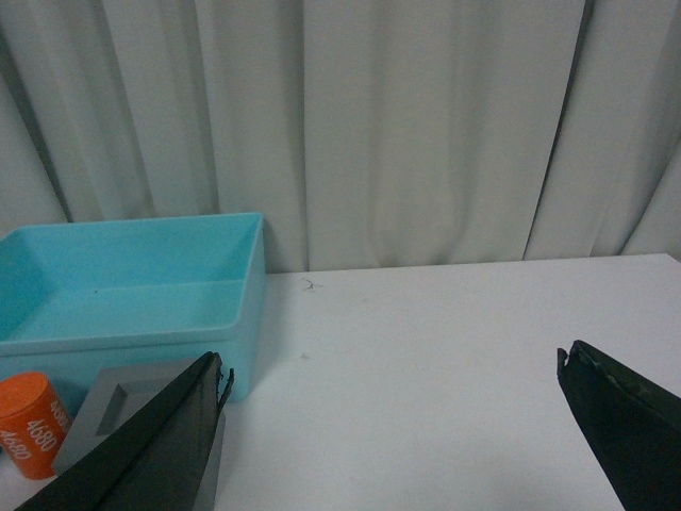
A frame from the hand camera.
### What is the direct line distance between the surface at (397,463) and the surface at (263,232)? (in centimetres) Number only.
33.1

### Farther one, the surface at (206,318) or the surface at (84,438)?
surface at (206,318)

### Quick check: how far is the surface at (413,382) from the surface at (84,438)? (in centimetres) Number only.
29.8

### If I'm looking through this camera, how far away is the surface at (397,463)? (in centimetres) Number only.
36.7

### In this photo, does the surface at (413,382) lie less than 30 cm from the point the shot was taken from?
nope

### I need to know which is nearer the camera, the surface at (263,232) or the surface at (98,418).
surface at (98,418)

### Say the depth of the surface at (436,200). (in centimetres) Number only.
58.4

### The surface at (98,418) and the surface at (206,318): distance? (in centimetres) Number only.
22.8

